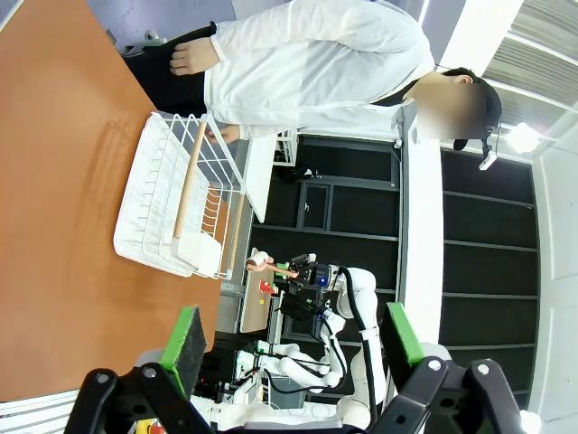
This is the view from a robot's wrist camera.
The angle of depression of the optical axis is 5°.
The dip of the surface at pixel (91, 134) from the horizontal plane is 0°.
